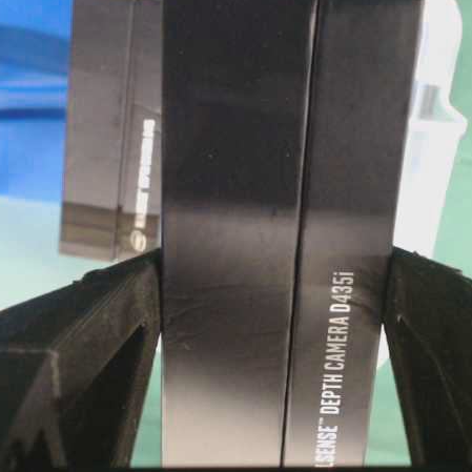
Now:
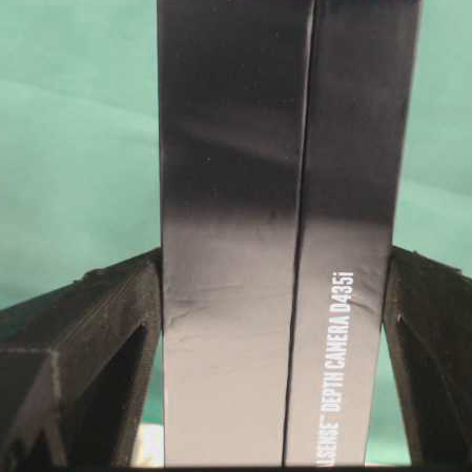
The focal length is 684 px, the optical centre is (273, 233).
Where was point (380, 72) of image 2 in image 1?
moved
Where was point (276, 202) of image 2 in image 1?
moved
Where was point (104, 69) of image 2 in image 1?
hidden
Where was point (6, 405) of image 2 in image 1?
on the gripper
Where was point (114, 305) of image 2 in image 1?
on the gripper
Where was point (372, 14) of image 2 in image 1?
moved
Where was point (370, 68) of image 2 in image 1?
moved
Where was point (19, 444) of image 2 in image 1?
on the gripper
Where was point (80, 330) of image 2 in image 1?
on the gripper
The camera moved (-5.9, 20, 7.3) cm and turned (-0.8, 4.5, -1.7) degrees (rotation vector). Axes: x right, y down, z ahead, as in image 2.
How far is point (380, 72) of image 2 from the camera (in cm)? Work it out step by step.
In image 1: it moved, so can't triangulate
Estimated depth ≈ 13.6 cm
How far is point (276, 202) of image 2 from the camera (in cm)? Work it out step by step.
In image 1: it moved, so can't triangulate
Estimated depth ≈ 14.8 cm
